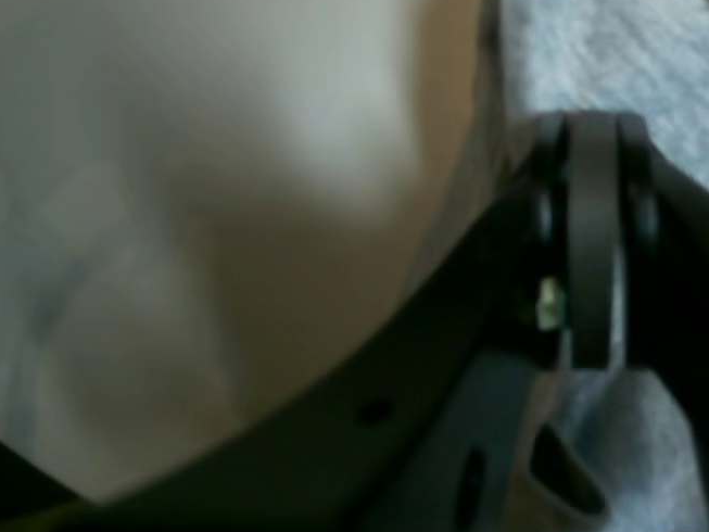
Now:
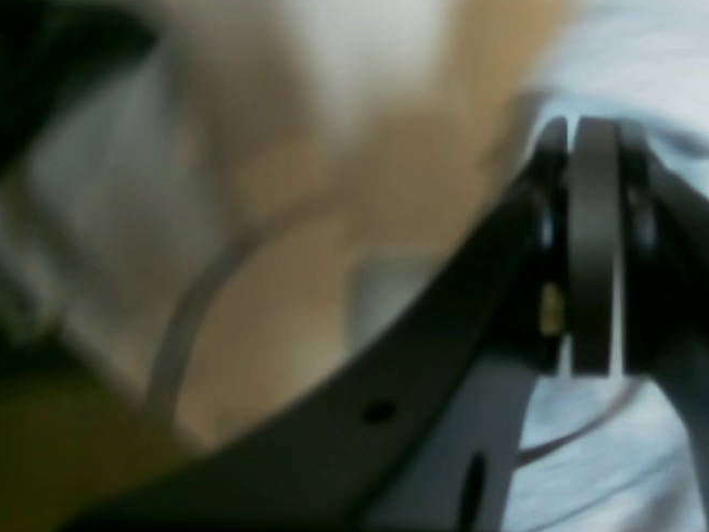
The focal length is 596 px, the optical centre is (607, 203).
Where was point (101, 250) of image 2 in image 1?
out of view
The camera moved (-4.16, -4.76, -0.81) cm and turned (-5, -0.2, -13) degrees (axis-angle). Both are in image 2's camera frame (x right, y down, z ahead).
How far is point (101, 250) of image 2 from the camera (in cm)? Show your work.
Same point in image 1: out of view, so can't triangulate
Estimated depth ≈ 21.8 cm
